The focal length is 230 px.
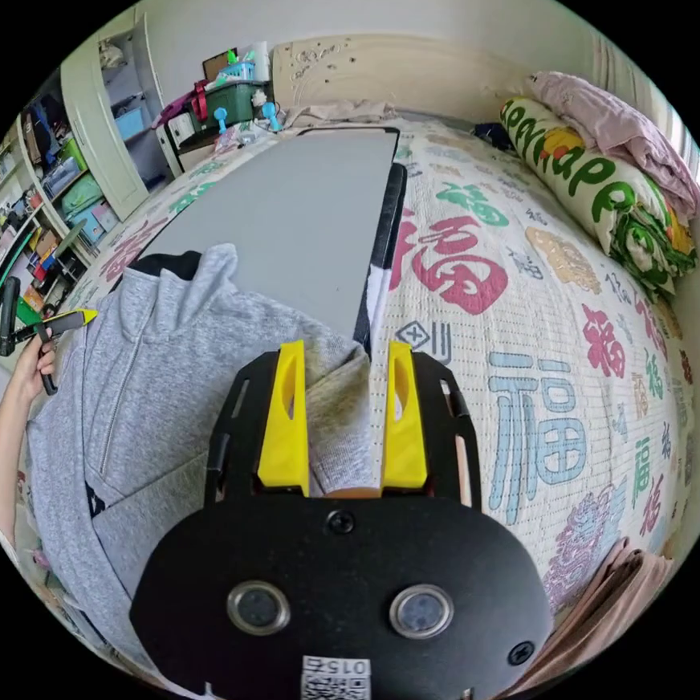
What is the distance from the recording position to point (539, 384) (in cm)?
21.8

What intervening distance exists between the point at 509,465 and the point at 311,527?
232 millimetres

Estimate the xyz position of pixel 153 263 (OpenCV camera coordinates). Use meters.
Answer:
(-0.323, -0.143, 0.275)

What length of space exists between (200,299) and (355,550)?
29.6cm

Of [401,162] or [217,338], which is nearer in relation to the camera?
[217,338]

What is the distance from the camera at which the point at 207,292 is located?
0.804 feet

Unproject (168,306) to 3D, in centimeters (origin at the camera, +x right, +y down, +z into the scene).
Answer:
(-23.9, -5.8, 24.0)

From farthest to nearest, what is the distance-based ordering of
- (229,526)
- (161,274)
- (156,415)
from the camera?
(161,274) > (156,415) > (229,526)

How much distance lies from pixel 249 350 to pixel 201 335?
68 mm

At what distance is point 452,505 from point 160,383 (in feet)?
0.928

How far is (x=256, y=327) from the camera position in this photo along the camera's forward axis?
0.730 feet

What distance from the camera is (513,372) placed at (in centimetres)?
22.7

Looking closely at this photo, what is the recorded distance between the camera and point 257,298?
0.234 meters

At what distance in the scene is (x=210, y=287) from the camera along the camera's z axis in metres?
0.247

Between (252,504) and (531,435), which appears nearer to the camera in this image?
(252,504)

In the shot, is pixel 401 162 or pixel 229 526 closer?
pixel 229 526

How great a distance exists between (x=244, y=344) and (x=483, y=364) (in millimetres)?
260

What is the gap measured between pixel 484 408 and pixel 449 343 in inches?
3.19

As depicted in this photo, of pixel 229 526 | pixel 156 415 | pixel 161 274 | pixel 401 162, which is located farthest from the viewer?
pixel 401 162

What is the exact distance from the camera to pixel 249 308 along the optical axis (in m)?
0.229

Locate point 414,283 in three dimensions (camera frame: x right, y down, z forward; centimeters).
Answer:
(8.5, -8.7, 28.7)

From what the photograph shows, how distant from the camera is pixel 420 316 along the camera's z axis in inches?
10.35

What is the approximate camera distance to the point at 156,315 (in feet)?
0.764
